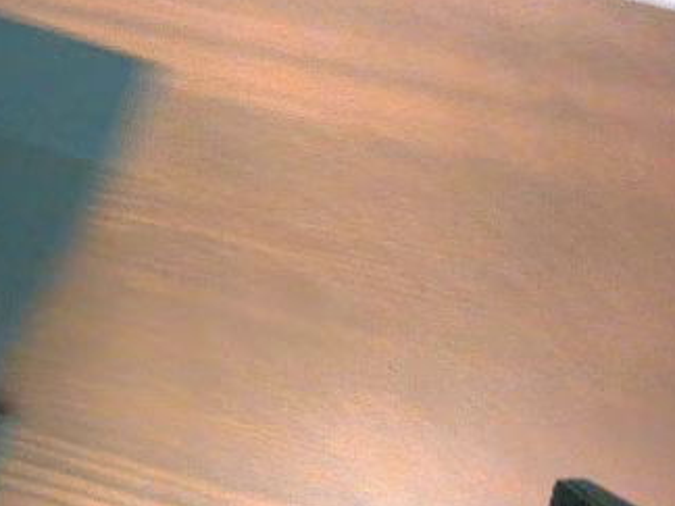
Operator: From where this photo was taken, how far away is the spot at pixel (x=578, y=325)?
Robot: 46.1 centimeters.
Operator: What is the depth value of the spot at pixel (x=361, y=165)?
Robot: 45.3 centimeters.
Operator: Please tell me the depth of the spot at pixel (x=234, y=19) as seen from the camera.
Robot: 45.6 centimeters.
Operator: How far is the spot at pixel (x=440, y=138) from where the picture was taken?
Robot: 46.8 centimeters.
